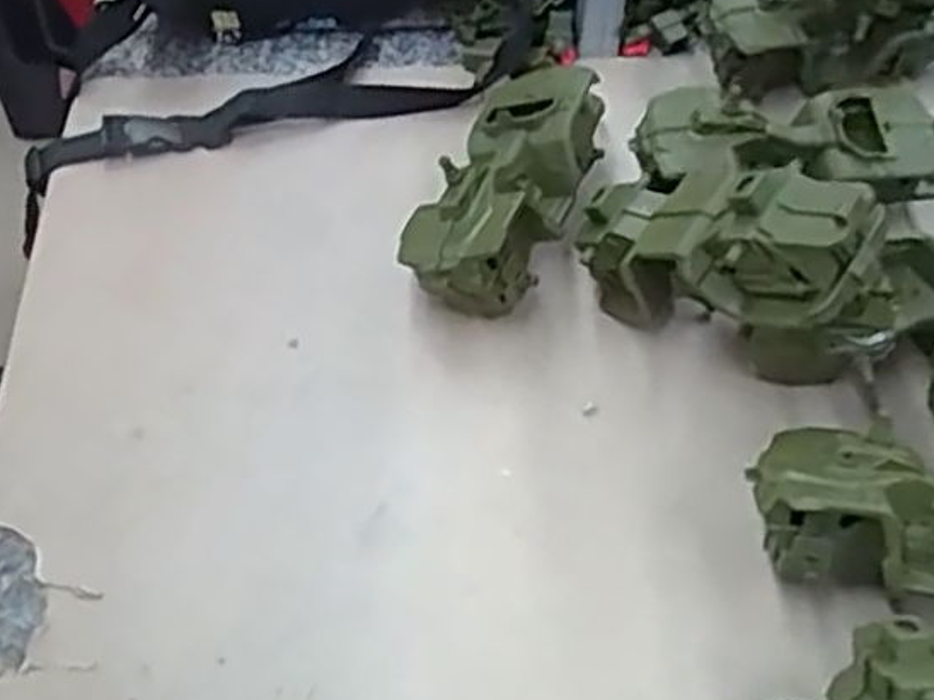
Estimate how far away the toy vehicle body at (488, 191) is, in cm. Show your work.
Edge pixels: (578, 65), (442, 304)
Real size ≈ 16.7 cm
Size in the image = √((578 - 442)² + (304 - 65)²) = 275 px
Focal length ≈ 1150 px
Distance from the camera = focal length · real size / size in the image = 1150 · 16.7 / 275 = 69.8 cm
